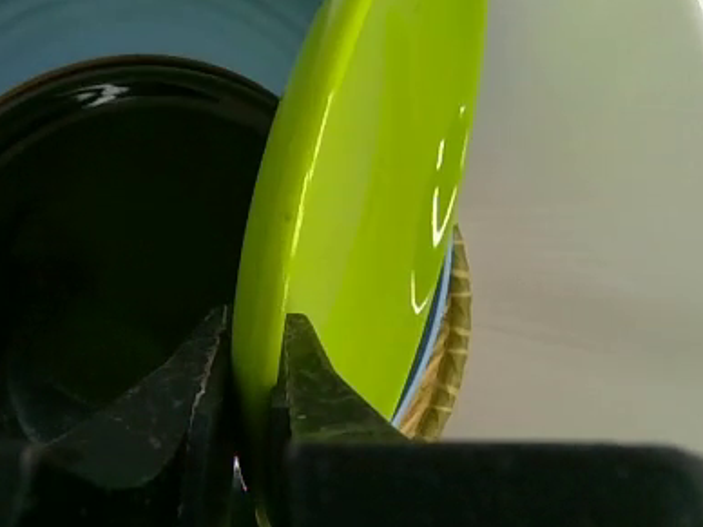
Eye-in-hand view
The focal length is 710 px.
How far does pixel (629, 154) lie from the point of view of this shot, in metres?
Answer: 0.253 metres
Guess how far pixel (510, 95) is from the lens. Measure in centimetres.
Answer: 27.2 centimetres
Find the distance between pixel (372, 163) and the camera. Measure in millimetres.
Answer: 197 millimetres
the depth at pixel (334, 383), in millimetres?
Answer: 101 millimetres
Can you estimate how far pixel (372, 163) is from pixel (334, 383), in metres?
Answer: 0.105 metres
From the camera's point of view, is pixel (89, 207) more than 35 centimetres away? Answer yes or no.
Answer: no
